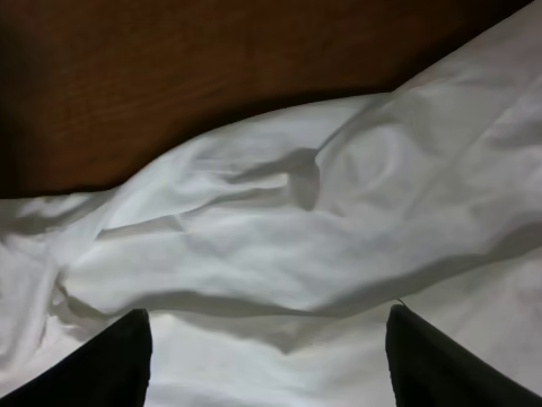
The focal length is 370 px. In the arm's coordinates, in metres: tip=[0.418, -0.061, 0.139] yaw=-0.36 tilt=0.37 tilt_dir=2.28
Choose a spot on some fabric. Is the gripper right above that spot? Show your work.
Fabric: pixel (433, 193)
Going straight down, the gripper lands at: (342, 201)
Error right in the image ≈ 0.051 m
Error up in the image ≈ 0.010 m
Image right, in the arm's axes = (cos(yaw), sin(yaw)) = (cos(-0.36), sin(-0.36)) = (0.936, -0.352)
Image up, in the arm's axes = (-sin(yaw), cos(yaw)) = (0.352, 0.936)
Move = error right * image right + error up * image up = 0.051 * (0.936, -0.352) + 0.010 * (0.352, 0.936) = (0.051, -0.009) m
Target = tip + move = (0.418, -0.061) + (0.051, -0.009) = (0.469, -0.070) m
Distance to move = sqrt(0.051^2 + (-0.009)^2) = 0.052 m
Lined up (within 0.02 m)? 0.052 >= 0.02, so no
